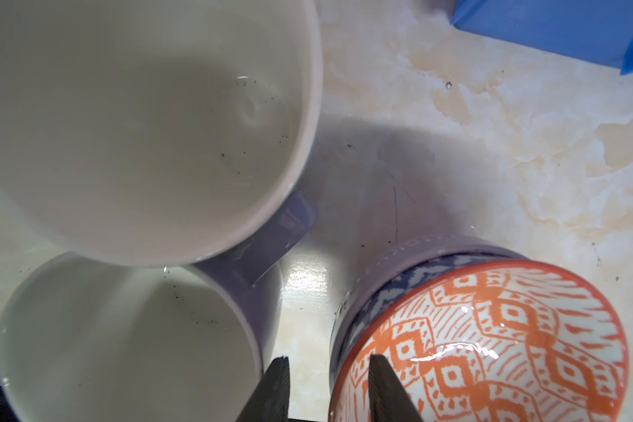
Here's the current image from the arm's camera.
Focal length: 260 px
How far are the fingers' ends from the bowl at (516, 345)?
105 millimetres
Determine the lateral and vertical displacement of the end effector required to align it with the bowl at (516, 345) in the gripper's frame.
right by 98 millimetres, down by 22 millimetres
